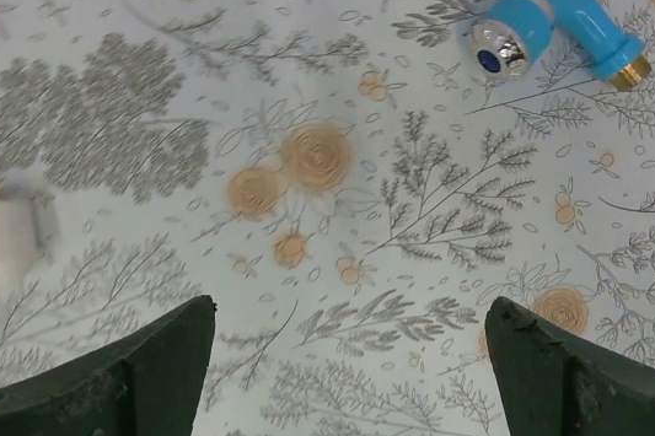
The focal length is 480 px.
For a person standing where the camera is and facing the same way, which hand, right or left, is farther from the white stubby fitting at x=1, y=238?
[A] left
[B] right
B
Which way in the image should the blue faucet be dragged so it ends up nearer the white stubby fitting, right or left?
[A] left
[B] right
A
Suppose the image were accidentally flipped top-to-bottom. On which side of centre would the blue faucet then be, right or left?
[A] right
[B] left
A
